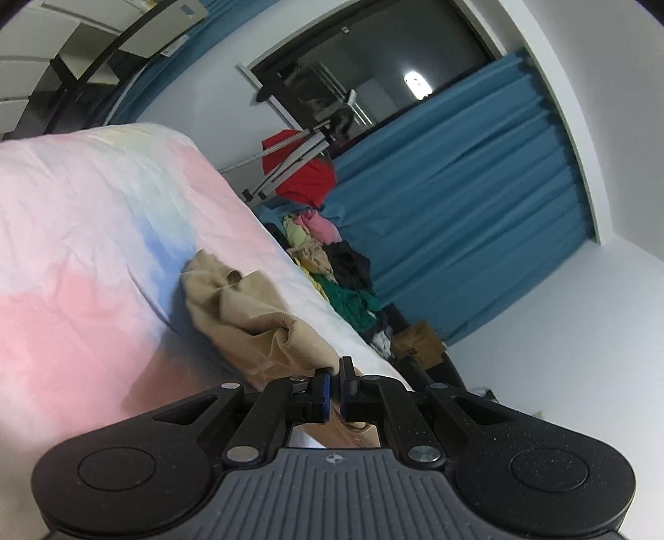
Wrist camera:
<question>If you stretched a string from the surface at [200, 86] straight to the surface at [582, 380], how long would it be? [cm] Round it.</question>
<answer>273 cm</answer>
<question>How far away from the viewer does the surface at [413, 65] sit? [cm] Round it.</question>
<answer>152 cm</answer>
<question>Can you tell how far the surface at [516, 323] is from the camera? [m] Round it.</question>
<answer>1.84 m</answer>
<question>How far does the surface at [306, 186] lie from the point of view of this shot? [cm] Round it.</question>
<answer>139 cm</answer>
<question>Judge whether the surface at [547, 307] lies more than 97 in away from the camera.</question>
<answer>no</answer>
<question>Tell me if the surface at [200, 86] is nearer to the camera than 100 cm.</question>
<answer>no</answer>
